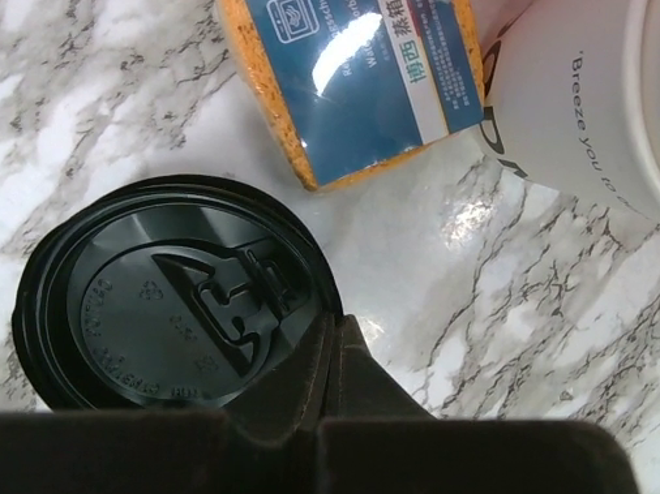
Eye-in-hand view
- What distance separates the point at x=382, y=492 from the point at x=608, y=415 (centimetres)?
- roughly 25.4 centimeters
- Based on this photo, what's the distance between the point at x=181, y=97 and the point at x=553, y=245 (centimetres)?
- roughly 16.2 centimeters
- What's nearer the camera in this picture, the point at x=382, y=492 or the point at x=553, y=245?
- the point at x=382, y=492
- I'd like the distance from the camera to the point at x=608, y=415. Report lengths in centimetres.
- roughly 23.7 centimeters
- Measured from the camera, is the point at x=466, y=313 farther than the point at x=181, y=97? Yes or no?
- yes
- Please verify whether the lens is less than 7 centimeters from the point at x=544, y=52. Yes or no?
- no
- i need the depth for the point at x=54, y=42
Report lengths in centimetres.
- roughly 17.7 centimeters
